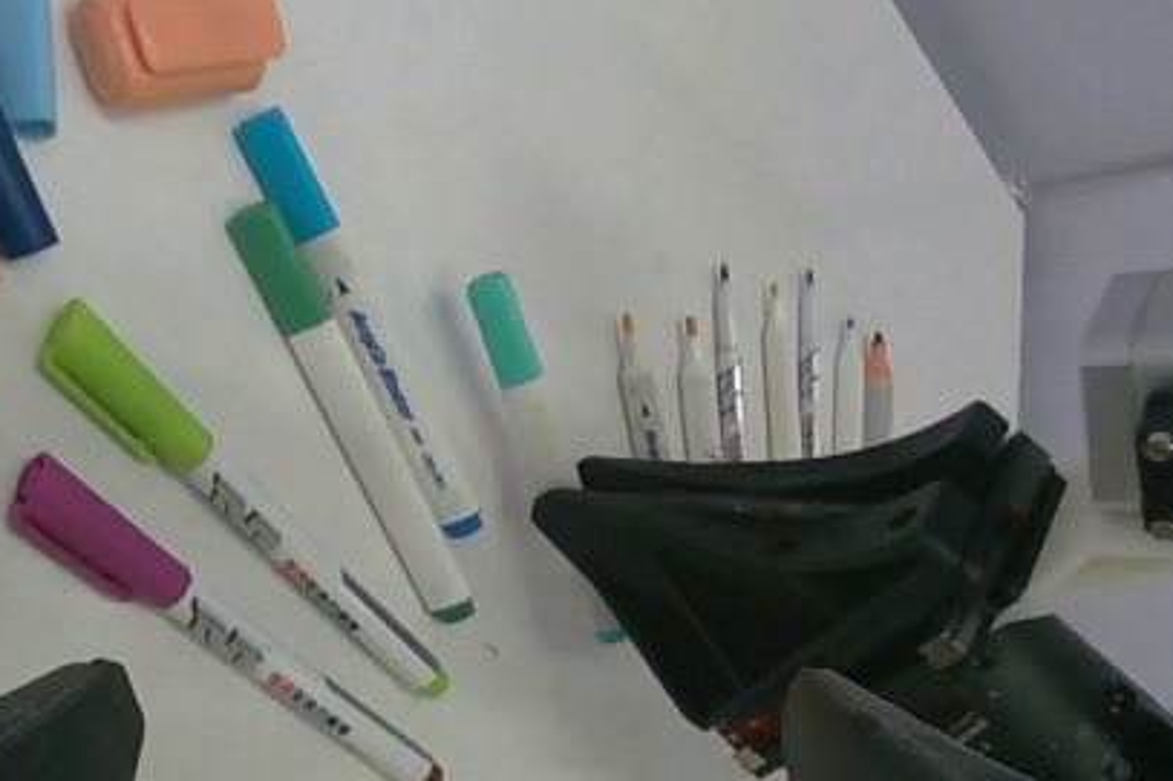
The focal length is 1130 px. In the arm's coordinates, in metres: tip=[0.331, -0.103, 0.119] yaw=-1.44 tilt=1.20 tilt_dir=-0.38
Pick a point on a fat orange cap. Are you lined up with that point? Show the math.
Fat orange cap: at (177, 41)
Spot straight below the gripper: (16, 662)
Error right in the image ≈ 0.020 m
Error up in the image ≈ 0.128 m
Image right, in the arm's axes = (cos(yaw), sin(yaw)) = (cos(-1.44), sin(-1.44)) = (0.130, -0.991)
Image up, in the arm's axes = (-sin(yaw), cos(yaw)) = (0.991, 0.130)
Move = error right × image right + error up × image up = 0.020 × (0.130, -0.991) + 0.128 × (0.991, 0.130) = (0.129, -0.003) m
New position = tip + move = (0.331, -0.103) + (0.129, -0.003) = (0.460, -0.106) m
Distance to move = √(0.129² + (-0.003)²) = 0.129 m
Lined up (within 0.02 m)? 0.129 ≥ 0.02, so no
